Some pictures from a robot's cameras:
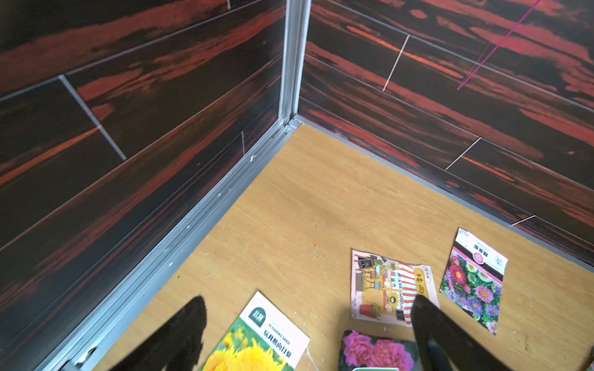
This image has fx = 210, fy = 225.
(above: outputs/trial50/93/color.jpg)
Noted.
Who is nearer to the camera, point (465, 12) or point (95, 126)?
Closer: point (95, 126)
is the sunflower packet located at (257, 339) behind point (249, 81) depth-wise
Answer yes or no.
No
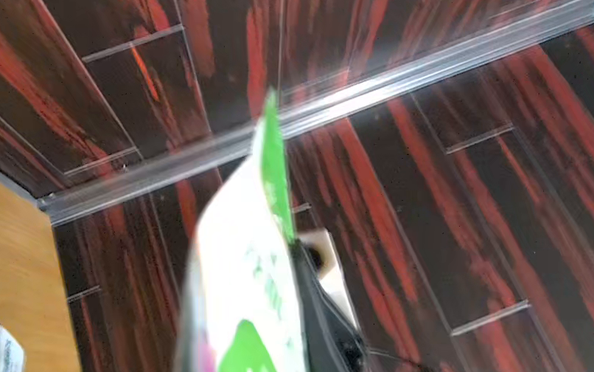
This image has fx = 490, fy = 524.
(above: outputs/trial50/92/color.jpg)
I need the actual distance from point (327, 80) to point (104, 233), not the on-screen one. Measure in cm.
40.0 cm or so.
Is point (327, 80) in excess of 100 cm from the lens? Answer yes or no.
No
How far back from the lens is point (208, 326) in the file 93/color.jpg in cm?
Roughly 33.0 cm from the viewpoint.
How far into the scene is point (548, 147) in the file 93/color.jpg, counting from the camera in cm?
It's 39.8 cm away.
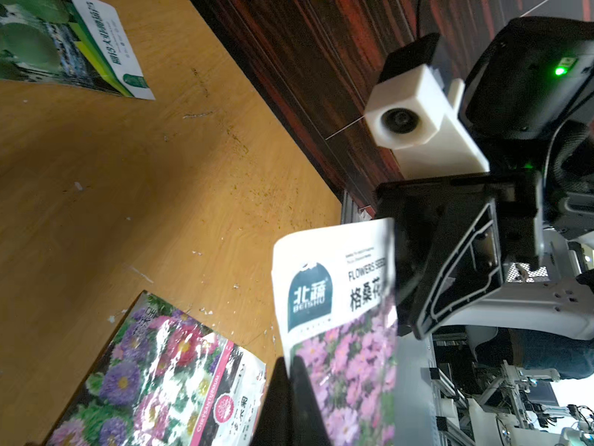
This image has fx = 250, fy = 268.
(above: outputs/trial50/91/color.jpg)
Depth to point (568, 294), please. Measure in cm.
Around 36.7 cm.
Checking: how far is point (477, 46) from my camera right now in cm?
It's roughly 44.1 cm from the lens.
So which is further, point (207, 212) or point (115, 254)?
That's point (207, 212).
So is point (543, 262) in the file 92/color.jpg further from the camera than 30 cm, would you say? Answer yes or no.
Yes
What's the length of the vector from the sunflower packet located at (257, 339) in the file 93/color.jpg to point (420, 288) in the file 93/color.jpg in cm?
Looks like 31.5 cm.
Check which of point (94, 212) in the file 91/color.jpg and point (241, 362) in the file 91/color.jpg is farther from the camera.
Looks like point (241, 362) in the file 91/color.jpg.
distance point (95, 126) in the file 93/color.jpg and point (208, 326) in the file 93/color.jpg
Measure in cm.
Roughly 30.0 cm.
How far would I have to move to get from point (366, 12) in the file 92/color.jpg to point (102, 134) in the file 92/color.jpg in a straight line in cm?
roughly 36.2 cm
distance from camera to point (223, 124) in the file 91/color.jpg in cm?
It's about 38.7 cm away.
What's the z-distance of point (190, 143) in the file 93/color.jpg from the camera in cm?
Around 37.9 cm.
